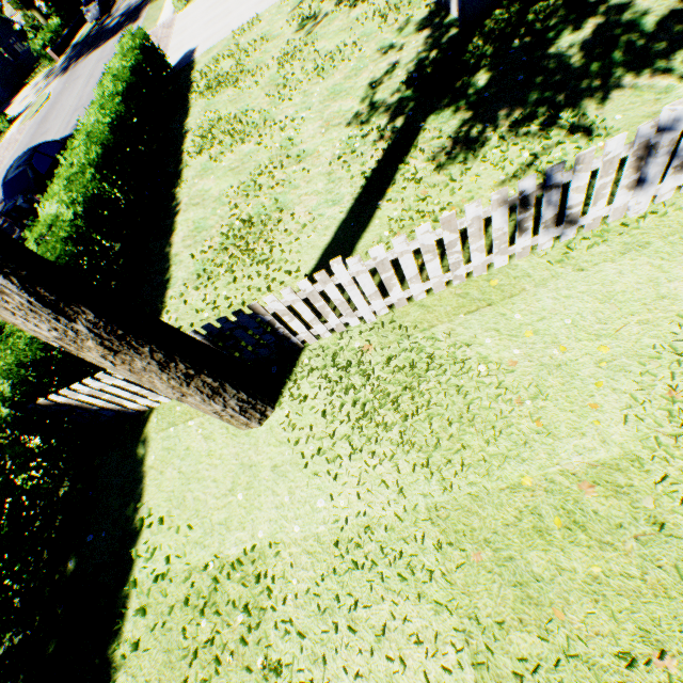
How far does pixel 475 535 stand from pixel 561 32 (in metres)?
8.50

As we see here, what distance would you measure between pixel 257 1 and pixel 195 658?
21.8 m

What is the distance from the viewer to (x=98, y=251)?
25.0 feet

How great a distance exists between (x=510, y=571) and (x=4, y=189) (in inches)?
671

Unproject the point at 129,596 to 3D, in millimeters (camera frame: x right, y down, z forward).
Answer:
(-2799, 3363, 4512)

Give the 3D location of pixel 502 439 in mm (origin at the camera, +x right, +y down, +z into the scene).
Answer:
(1710, 1040, 3637)

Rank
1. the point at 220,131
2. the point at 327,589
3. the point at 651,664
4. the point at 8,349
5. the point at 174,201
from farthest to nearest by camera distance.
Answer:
1. the point at 220,131
2. the point at 174,201
3. the point at 8,349
4. the point at 327,589
5. the point at 651,664

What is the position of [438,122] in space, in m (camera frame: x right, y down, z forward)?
(1.82, -4.14, 6.45)

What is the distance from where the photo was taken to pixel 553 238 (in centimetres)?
445

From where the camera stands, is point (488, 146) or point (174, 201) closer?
point (488, 146)

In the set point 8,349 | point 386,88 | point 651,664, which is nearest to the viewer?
point 651,664

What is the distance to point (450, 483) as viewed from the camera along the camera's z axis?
141 inches

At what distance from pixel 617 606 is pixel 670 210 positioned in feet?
13.9

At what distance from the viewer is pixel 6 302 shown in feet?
8.02

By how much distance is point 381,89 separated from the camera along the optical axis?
7770 mm

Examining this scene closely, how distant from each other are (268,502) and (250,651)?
57.2 inches

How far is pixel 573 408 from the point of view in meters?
3.51

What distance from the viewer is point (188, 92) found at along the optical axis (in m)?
13.2

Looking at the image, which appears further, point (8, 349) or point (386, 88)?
point (386, 88)

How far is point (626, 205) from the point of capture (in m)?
4.00

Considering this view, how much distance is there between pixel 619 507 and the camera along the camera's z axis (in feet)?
9.95

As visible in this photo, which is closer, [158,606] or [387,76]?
[158,606]

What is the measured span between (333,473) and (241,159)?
8.29 metres
